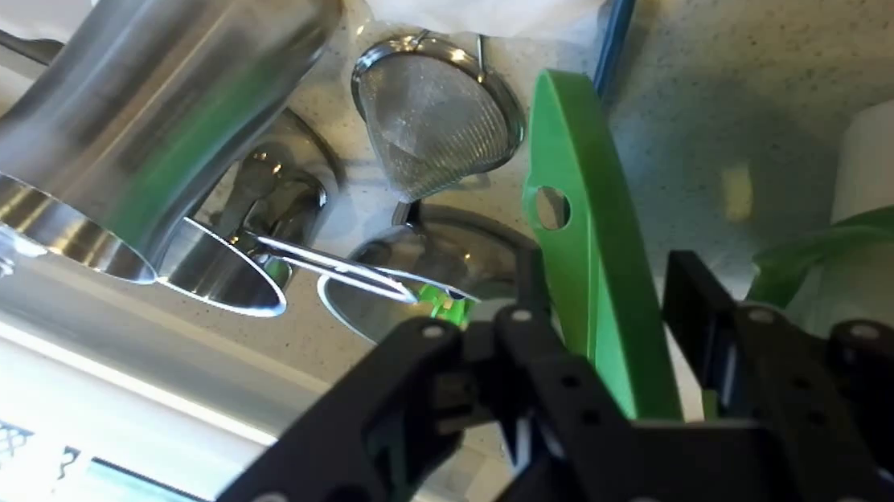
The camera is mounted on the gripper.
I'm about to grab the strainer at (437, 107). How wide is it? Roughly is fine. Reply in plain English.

For the strainer at (437, 107), the width is 7 cm.

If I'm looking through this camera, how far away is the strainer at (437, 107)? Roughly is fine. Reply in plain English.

Seen from the camera, the strainer at (437, 107) lies at a depth of 29 cm.

